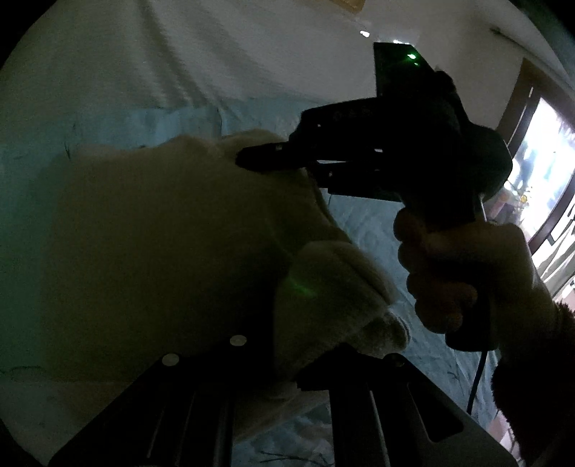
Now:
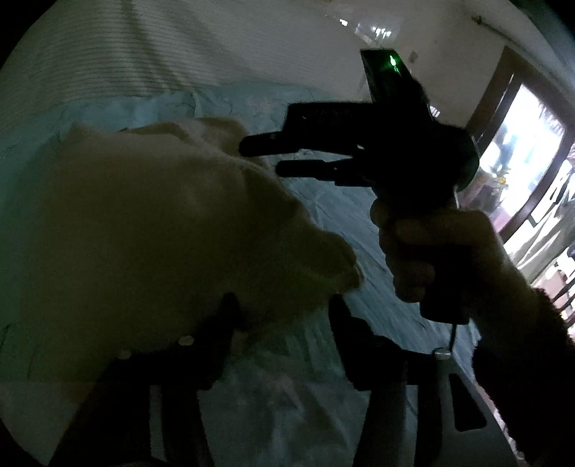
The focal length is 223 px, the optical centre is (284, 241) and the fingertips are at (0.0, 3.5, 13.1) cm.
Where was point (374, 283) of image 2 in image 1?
[415, 338]
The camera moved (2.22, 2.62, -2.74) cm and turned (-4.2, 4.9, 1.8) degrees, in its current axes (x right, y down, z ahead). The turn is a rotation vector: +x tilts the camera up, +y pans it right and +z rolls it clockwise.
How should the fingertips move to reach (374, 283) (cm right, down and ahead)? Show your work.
Match in image 1: (415, 338)
Lens distortion: too large to triangulate
Estimated depth ≈ 22.3 cm
Right of the camera ≈ 9.7 cm
Down from the camera ≈ 4.6 cm
From the fingertips = (right, down, depth) - fingertips = (9.7, 4.6, 22.3) - (0.0, 3.5, 13.1) = (9.7, 1.1, 9.2) cm
Would closing now pinch that exact spot? no
